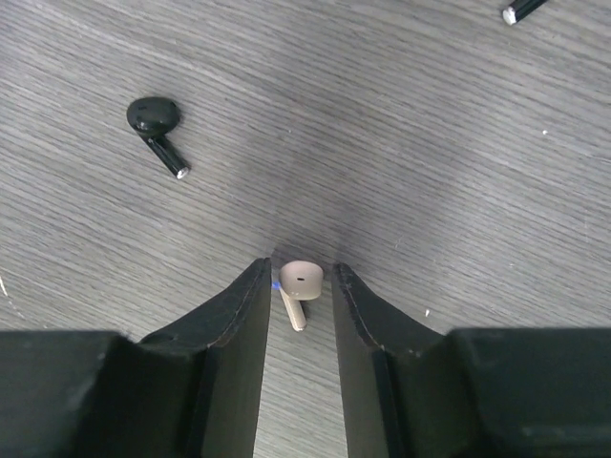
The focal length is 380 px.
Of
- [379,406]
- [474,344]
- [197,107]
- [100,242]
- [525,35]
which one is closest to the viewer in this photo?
[474,344]

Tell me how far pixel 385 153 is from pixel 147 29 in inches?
3.93

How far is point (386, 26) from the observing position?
126 mm

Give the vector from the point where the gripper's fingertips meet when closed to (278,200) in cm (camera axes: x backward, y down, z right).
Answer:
(0.2, -2.9, -0.8)

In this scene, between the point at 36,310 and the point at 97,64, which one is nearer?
the point at 97,64

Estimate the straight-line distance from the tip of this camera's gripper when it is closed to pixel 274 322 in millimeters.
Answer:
28

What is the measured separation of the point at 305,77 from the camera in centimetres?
13.4

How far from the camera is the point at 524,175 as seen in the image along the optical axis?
0.13 meters

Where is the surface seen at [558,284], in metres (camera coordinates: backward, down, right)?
(-0.139, 0.021, 0.095)

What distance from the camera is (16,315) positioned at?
182 mm

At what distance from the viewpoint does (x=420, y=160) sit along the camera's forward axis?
0.445ft

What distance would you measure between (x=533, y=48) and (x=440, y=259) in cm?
7.8

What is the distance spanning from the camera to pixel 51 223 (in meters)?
0.17

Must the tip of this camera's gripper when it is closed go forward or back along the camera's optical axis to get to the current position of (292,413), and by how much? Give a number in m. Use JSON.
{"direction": "forward", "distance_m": 0.023}

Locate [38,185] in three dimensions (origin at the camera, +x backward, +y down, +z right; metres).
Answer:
(-0.162, -0.019, -0.118)

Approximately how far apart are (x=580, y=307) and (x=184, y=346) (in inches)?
5.74

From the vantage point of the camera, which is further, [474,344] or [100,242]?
[100,242]

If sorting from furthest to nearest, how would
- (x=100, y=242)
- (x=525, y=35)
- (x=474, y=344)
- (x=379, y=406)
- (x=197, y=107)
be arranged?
(x=100, y=242) > (x=197, y=107) > (x=525, y=35) > (x=379, y=406) > (x=474, y=344)

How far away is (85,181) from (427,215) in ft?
0.46

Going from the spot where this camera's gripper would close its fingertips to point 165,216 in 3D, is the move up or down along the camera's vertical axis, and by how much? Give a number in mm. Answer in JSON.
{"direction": "up", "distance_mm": 23}

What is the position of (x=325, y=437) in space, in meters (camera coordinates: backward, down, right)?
(-0.173, 0.098, 0.008)

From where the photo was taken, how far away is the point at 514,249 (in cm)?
13.9

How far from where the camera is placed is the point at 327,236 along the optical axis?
0.486ft

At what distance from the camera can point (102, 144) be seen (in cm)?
15.3

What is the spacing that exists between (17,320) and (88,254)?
5.8cm

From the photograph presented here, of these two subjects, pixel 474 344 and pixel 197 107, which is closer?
pixel 474 344

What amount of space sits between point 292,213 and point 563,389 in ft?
0.40
